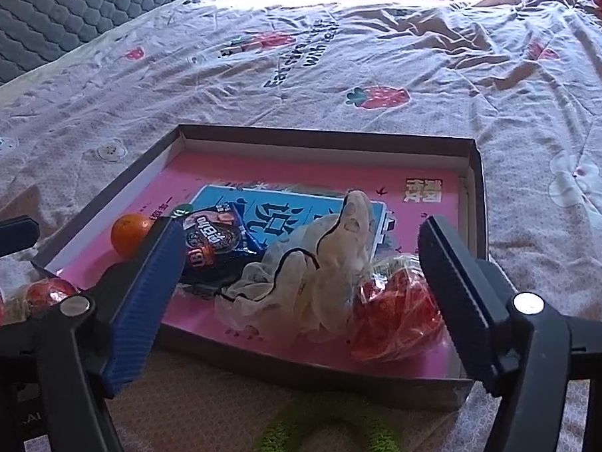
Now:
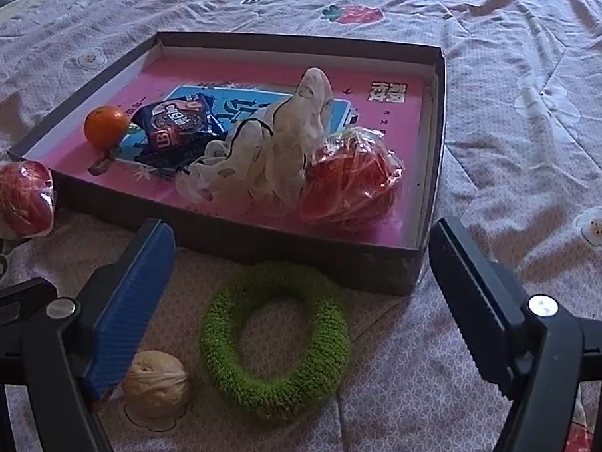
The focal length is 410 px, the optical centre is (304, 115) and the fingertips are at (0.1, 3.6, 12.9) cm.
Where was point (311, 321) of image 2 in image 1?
out of view
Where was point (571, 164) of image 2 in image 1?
out of view
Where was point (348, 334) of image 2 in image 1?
out of view
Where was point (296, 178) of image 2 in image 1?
[341, 305]
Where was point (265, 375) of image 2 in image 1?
out of view
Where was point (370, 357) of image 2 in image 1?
out of view
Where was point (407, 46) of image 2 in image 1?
[440, 140]
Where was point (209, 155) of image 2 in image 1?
[248, 279]
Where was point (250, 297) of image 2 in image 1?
[301, 428]
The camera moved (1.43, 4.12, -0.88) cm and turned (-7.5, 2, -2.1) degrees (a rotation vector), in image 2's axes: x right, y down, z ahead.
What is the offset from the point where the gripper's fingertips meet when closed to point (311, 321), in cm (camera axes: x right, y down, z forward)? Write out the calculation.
Match in image 1: out of view, so can't triangulate
Depth ≈ 16.2 cm
Right of the camera ≈ 0.3 cm
Down from the camera ≈ 8.9 cm
Offset = (right, down, depth) - fingertips = (0.3, 8.9, 16.2) - (0.1, 3.6, 12.9) = (0.2, 5.3, 3.3) cm
Would the fingertips close on that exact spot? no
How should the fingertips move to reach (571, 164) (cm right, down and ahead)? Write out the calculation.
Match in image 1: out of view, so can't triangulate
Depth ≈ 25.3 cm
Right of the camera ≈ 19.6 cm
Down from the camera ≈ 3.6 cm
Offset = (right, down, depth) - fingertips = (19.6, 3.6, 25.3) - (0.1, 3.6, 12.9) = (19.5, 0.0, 12.4) cm
Would the fingertips close on that exact spot? no
